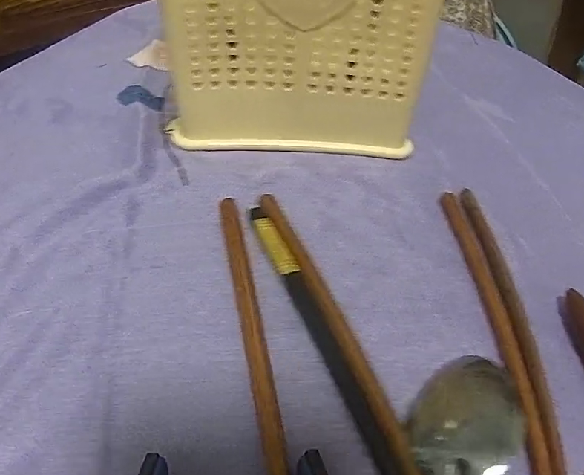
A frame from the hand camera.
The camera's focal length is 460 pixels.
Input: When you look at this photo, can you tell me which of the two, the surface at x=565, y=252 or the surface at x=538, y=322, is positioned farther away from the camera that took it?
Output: surface at x=565, y=252
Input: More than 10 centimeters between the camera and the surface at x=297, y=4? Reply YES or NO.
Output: YES
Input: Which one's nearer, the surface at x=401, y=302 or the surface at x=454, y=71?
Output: surface at x=401, y=302
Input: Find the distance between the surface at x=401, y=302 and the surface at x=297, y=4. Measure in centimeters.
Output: 13.7
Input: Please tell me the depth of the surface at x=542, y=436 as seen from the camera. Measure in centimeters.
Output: 12.5
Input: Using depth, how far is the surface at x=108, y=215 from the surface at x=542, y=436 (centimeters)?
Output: 19.3
